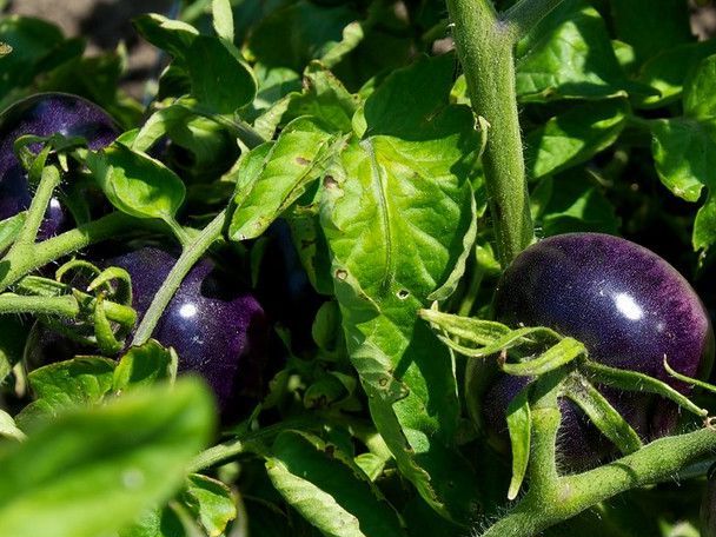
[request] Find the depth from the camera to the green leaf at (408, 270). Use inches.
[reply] 14
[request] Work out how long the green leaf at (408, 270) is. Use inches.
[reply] 4
